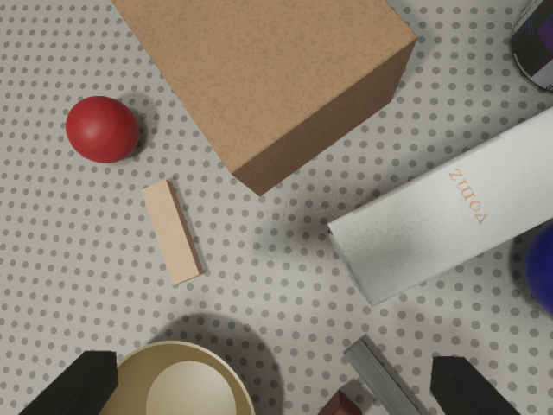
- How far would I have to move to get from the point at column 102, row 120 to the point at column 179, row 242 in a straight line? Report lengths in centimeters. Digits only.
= 8.6
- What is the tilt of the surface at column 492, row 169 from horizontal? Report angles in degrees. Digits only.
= 0
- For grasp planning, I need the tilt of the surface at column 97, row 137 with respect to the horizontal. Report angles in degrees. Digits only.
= 38
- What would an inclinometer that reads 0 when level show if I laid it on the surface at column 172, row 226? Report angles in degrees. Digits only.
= 0
